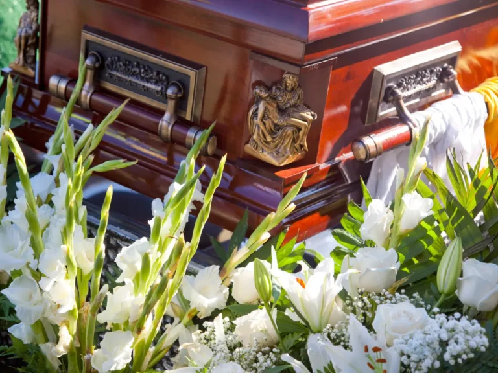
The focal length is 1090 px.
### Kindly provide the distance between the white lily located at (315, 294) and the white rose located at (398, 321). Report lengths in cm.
Best guess: 11.4 cm.

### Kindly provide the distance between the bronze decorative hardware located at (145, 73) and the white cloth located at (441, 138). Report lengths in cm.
Best guess: 58.4 cm.

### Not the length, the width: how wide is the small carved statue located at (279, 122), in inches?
It measures about 4.1 in.

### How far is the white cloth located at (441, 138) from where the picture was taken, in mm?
Approximately 2093 mm.

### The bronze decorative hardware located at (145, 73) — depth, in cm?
199.5 cm or so.

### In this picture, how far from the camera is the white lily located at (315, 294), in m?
About 1.423 m.

